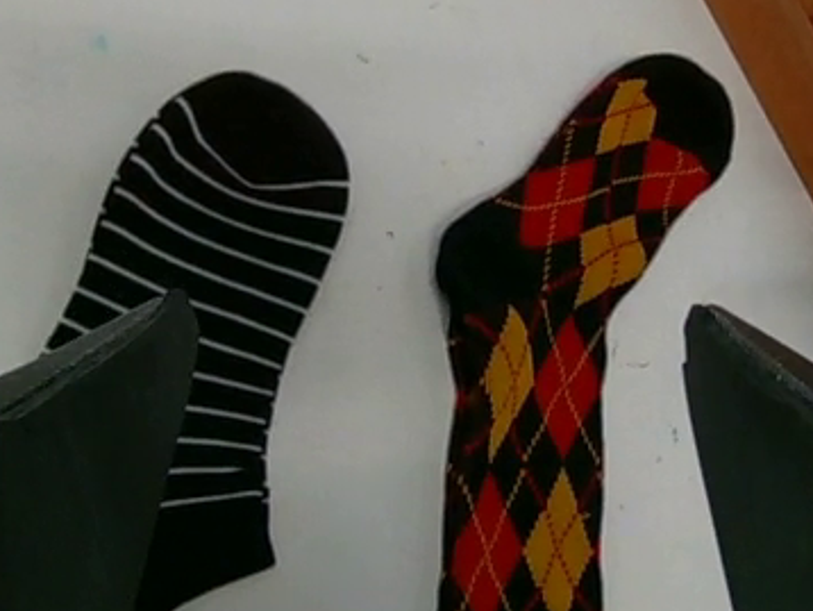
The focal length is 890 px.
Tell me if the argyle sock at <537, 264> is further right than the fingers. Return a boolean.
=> true
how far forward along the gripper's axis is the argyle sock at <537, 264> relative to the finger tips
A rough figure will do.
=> approximately 147 mm
